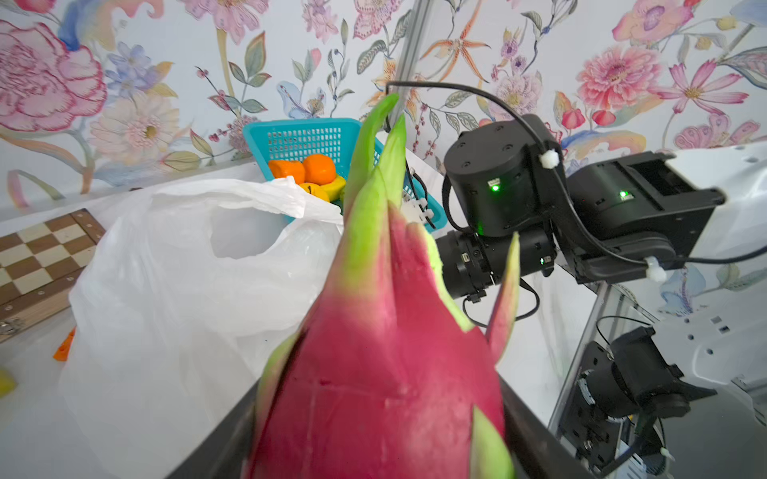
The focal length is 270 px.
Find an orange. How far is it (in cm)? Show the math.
Location: (318, 163)
Endpoints: (305, 171), (334, 167)
Apparent size = √((334 - 305)² + (171 - 167)²) = 29 px
Physical size ≈ 6.3 cm
Depth = focal length × physical size / apparent size = 270 × 6.3 / 29 = 58.7 cm
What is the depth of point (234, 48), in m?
0.51
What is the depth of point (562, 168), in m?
0.17
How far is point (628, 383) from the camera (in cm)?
35.9
